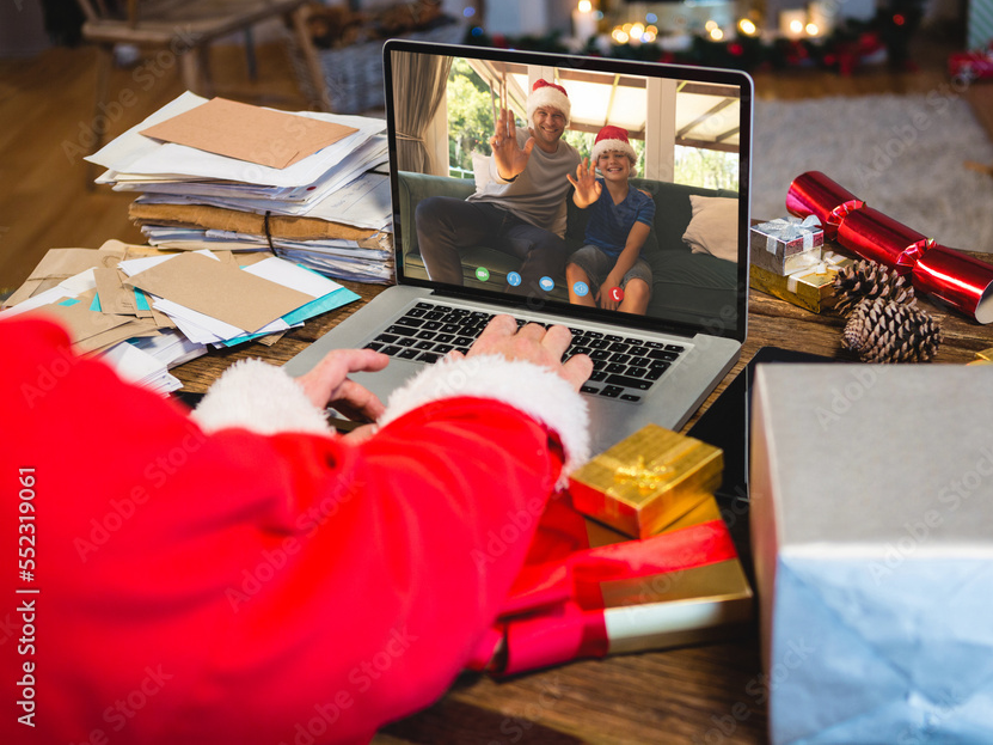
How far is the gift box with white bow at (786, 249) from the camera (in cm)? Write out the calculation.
Edges: (749, 243), (823, 243)
Real size ≈ 8.1 cm
Size in pixels = 823 - 749 = 74 px
Focal length ≈ 950 px
Distance from the camera = focal length × real size / size in pixels = 950 × 8.1 / 74 = 104.0 cm
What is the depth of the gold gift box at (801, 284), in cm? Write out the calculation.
Edges: (750, 266), (836, 301)
Real size ≈ 10.1 cm
Size in pixels = √((836 - 750)² + (301 - 266)²) = 93 px
Distance from the camera = focal length × real size / size in pixels = 950 × 10.1 / 93 = 103.2 cm
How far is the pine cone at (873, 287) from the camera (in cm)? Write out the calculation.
Edges: (835, 306), (914, 292)
Real size ≈ 8.4 cm
Size in pixels = √((914 - 835)² + (306 - 292)²) = 80 px
Distance from the camera = focal length × real size / size in pixels = 950 × 8.4 / 80 = 99.8 cm
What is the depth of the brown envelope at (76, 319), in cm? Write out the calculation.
Edges: (30, 313), (135, 319)
Real size ≈ 10.7 cm
Size in pixels = √((135 - 30)² + (319 - 313)²) = 105 px
Distance from the camera = focal length × real size / size in pixels = 950 × 10.7 / 105 = 96.8 cm
